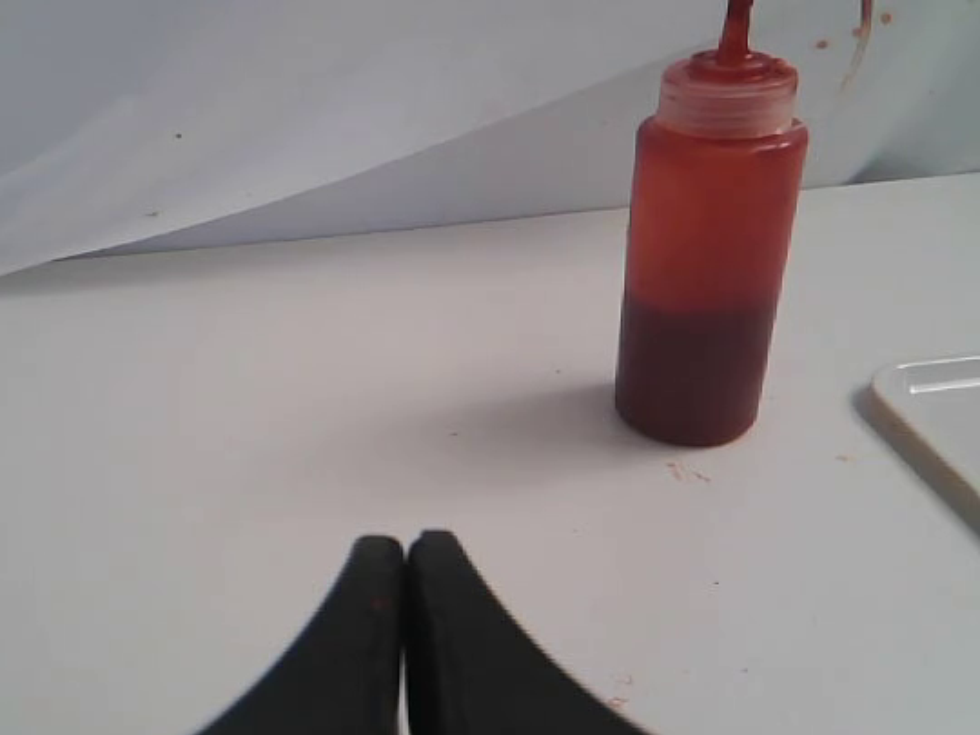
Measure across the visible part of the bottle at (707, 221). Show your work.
Physical span ≈ 7.1 cm
Endpoints: (630, 209), (789, 235)
Span in pixels = √((789 − 630)² + (235 − 209)²) = 161 px
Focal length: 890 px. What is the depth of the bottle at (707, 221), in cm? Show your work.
Distance = focal length × physical span / span in pixels = 890 × 7.1 / 161 = 39.2 cm
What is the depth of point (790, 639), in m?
0.348
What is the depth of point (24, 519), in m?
0.439
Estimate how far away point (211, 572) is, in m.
0.400
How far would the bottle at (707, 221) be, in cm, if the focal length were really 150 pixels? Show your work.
Distance = focal length × physical span / span in pixels = 150 × 7.1 / 161 = 6.6 cm
